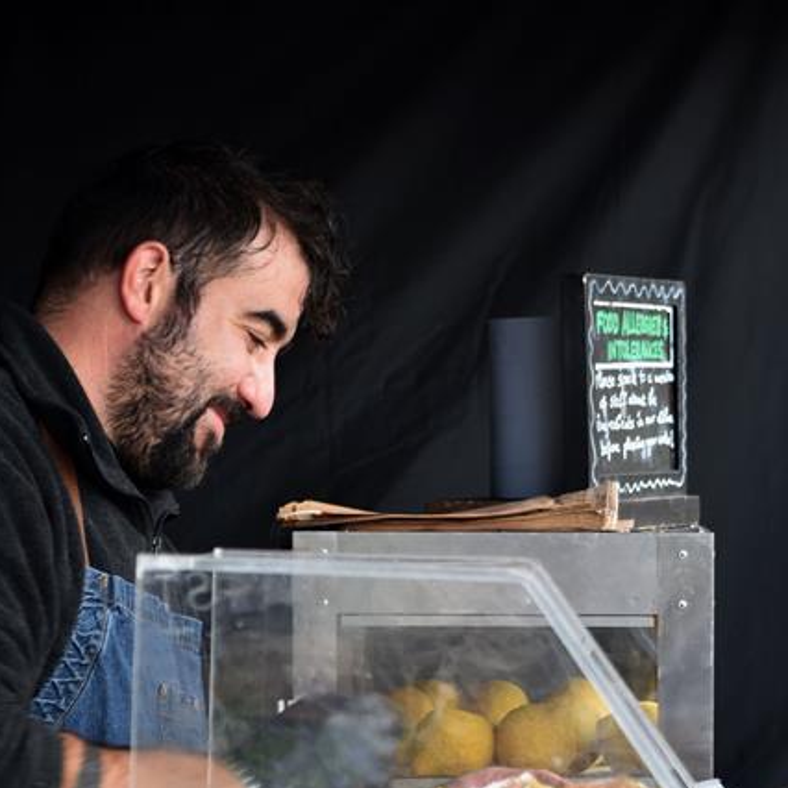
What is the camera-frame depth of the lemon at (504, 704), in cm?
175.6
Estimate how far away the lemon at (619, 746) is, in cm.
175.7
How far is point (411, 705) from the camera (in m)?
1.758
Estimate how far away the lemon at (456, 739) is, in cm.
175.4
